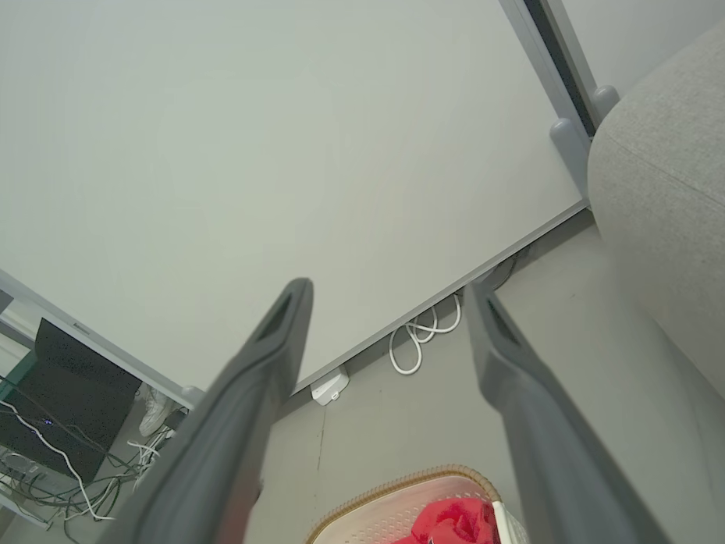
How far does point (425, 372) lie from the point of view of this shot? [millimetres] Number only.
778
Give the 3D distance separating point (470, 136) and point (425, 372). [millimetres] Number only.
464
Can you tell me which is farther away, point (257, 88) or point (381, 505)?
point (257, 88)
Compared to point (467, 50), how much farther from the lens is point (520, 173)? [millimetres] Number only.
103
